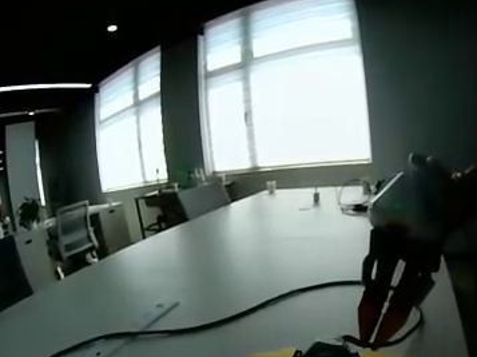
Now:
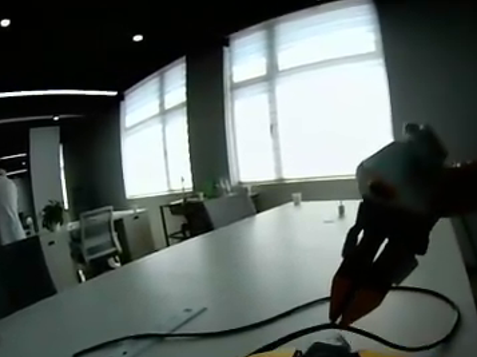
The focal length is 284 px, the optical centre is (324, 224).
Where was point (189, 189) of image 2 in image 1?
[163, 180]
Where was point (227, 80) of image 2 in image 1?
[202, 69]
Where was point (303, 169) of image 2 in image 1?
[277, 156]
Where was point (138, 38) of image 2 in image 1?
[112, 28]
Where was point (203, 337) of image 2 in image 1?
[178, 334]
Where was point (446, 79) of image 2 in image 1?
[424, 66]
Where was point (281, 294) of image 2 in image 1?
[257, 286]
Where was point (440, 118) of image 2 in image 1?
[415, 106]
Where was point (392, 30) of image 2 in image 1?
[369, 16]
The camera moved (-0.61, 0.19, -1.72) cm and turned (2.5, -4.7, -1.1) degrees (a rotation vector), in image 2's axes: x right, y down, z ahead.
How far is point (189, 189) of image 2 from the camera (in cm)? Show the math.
Same point in image 1: (163, 180)
Lens distortion: too large to triangulate
Depth by eye ≈ 356.6 cm
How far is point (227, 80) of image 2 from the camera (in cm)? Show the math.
Same point in image 1: (202, 69)
Lens distortion: too large to triangulate
Depth by eye ≈ 294.3 cm
